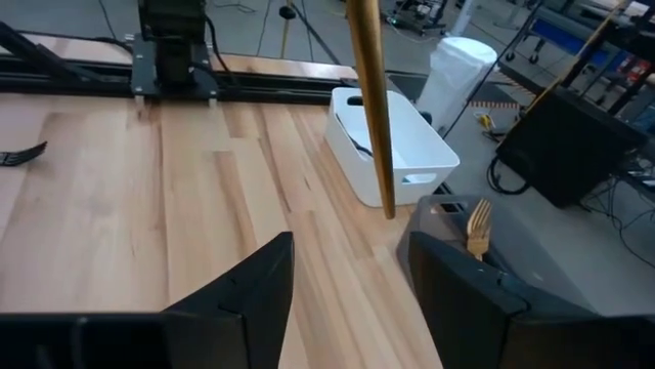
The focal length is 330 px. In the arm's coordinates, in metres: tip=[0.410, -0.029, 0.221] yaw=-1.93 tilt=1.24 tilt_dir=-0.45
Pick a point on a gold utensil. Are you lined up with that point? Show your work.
Gold utensil: pixel (362, 25)
Where the gripper would land if lowered straight down: below the image
Error right in the image ≈ -0.016 m
Error up in the image ≈ 0.021 m
Image right, in the arm's axes = (cos(yaw), sin(yaw)) = (cos(-1.93), sin(-1.93)) = (-0.352, -0.936)
Image up, in the arm's axes = (-sin(yaw), cos(yaw)) = (0.936, -0.352)
Move = error right × image right + error up × image up = -0.016 × (-0.352, -0.936) + 0.021 × (0.936, -0.352) = (0.025, 0.008) m
New position = tip + move = (0.410, -0.029) + (0.025, 0.008) = (0.435, -0.021) m
Distance to move = √(0.025² + 0.008²) = 0.026 m
Lined up (within 0.02 m)? 0.026 ≥ 0.02, so no
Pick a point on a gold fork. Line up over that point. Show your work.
Gold fork: pixel (478, 227)
Where the gripper would land if lowered straight down: below the image
Error right in the image ≈ 0.225 m
Error up in the image ≈ 0.212 m
Image right, in the arm's axes = (cos(yaw), sin(yaw)) = (cos(-1.93), sin(-1.93)) = (-0.352, -0.936)
Image up, in the arm's axes = (-sin(yaw), cos(yaw)) = (0.936, -0.352)
Move = error right × image right + error up × image up = 0.225 × (-0.352, -0.936) + 0.212 × (0.936, -0.352) = (0.119, -0.285) m
New position = tip + move = (0.410, -0.029) + (0.119, -0.285) = (0.529, -0.314) m
Distance to move = √(0.119² + (-0.285)²) = 0.309 m
Already lined up (within 0.02 m)? 0.309 ≥ 0.02, so no
